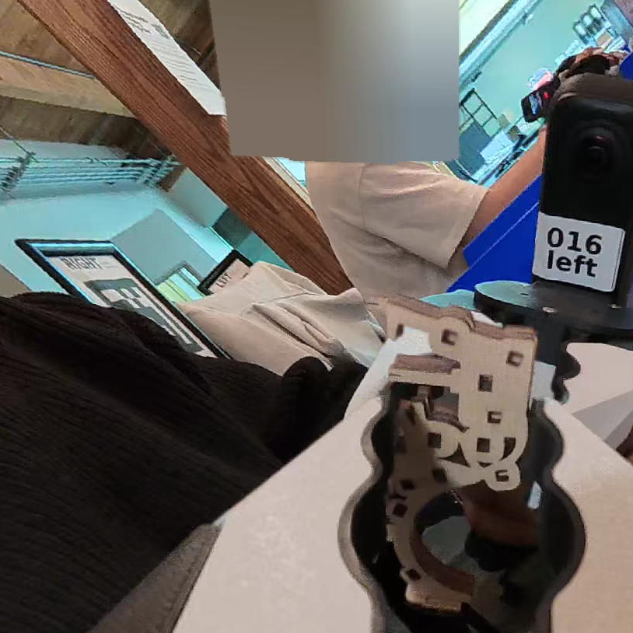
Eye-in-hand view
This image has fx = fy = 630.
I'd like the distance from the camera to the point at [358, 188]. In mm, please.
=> 1162 millimeters
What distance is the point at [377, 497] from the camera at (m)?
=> 0.101 meters
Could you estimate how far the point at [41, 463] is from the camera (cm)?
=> 29.1 centimeters
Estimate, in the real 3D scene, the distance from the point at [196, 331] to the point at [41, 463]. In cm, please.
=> 84.7 centimeters
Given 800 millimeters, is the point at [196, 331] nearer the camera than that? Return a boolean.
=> false
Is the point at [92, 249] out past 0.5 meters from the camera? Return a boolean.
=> true
